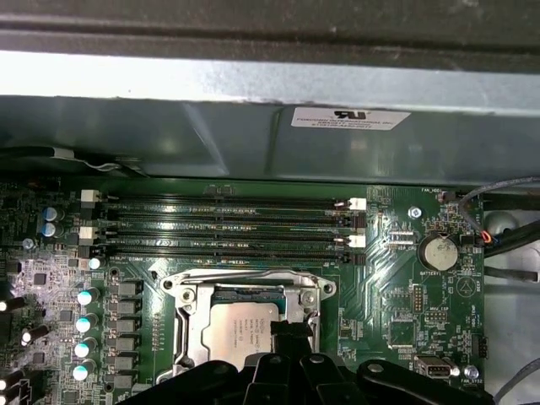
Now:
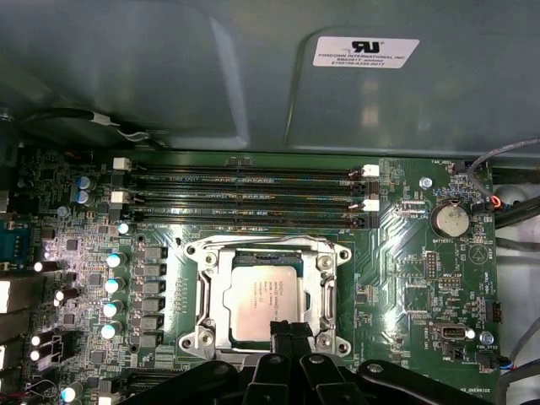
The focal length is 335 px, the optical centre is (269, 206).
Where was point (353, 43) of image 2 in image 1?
[336, 112]
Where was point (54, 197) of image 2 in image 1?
[19, 228]
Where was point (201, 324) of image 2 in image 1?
[179, 363]
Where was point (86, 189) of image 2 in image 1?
[53, 220]
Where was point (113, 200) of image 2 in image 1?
[82, 235]
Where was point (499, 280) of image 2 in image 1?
[486, 312]
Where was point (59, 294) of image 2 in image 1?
[27, 334]
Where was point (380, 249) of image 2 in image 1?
[365, 282]
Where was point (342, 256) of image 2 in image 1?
[327, 290]
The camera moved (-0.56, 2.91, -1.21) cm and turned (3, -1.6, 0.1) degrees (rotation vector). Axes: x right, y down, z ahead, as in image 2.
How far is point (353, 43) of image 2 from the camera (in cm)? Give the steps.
Match in image 1: (336, 112)
Lens distortion: small
With the camera's turn undone = (336, 112) rotated by (-3, 1.6, -0.1) degrees = (345, 130)
Shift in y = 130 − 43 = 87 px
Pixels from centre = 130 − 206 = -76 px
Depth = (focal length × move down − pixels from centre × move ahead) ÷ shift = (335 × 2.91 − (-76) × (-1.21)) ÷ 87 = (974.85 − 91.96) ÷ 87 = 882.89 ÷ 87 = 10.1 cm
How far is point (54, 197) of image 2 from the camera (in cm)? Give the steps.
Match in image 1: (19, 228)
Lens distortion: small
With the camera's turn undone = (19, 228) rotated by (-3, 1.6, -0.1) degrees = (32, 245)
Shift in y = 245 − 197 = 48 px
Pixels from centre = 245 − 206 = 39 px
Depth = (focal length × move down − pixels from centre × move ahead) ÷ shift = (335 × 2.91 − 39 × (-1.21)) ÷ 48 = (974.85 − (-47.19)) ÷ 48 = 1022.04 ÷ 48 = 21.3 cm
